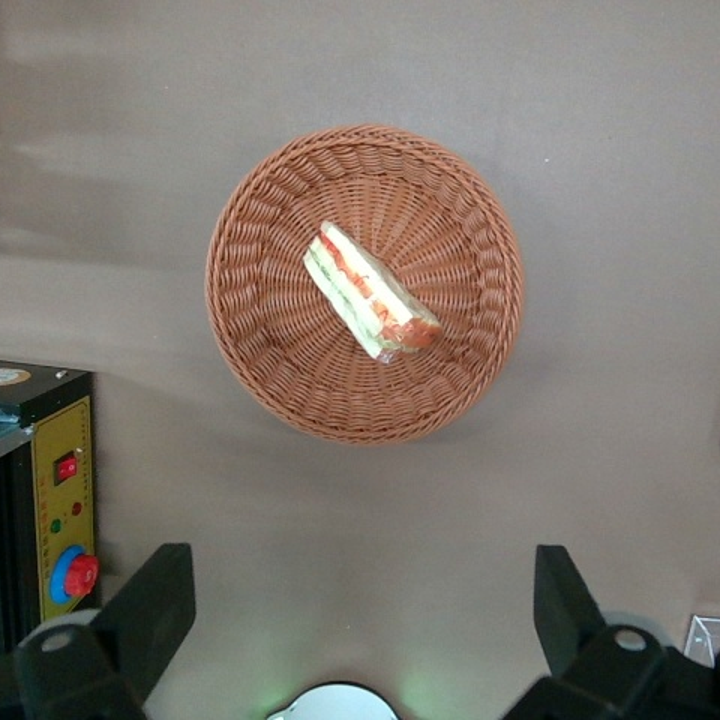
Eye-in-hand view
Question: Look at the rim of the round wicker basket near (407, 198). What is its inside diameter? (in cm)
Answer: 27.3 cm.

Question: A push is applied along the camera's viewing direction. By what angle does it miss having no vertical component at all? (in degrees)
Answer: 75 deg.

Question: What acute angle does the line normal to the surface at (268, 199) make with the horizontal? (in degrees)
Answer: 31 deg.

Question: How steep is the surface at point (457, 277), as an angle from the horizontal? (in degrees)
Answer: 3 deg.

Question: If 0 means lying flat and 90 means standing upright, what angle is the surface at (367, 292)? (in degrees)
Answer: 41 deg.

